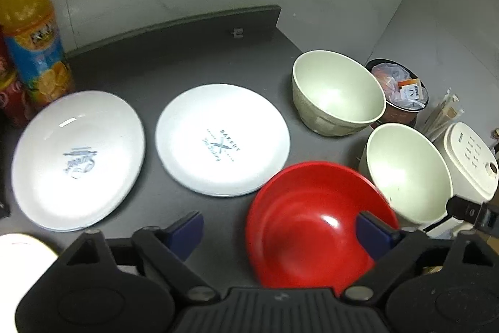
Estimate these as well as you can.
Q1. Can I get the width of the smaller plate at (221, 139)? A rough figure will do.
A1. 0.17m.

Q2. how far away is the smaller plate at (221, 139) from the camera in this shot
A rough figure will do.
A2. 0.35m.

Q3. How much is the distance from the smaller plate at (221, 139) to the larger plate at (78, 157)? A rough figure will do.
A3. 0.20m.

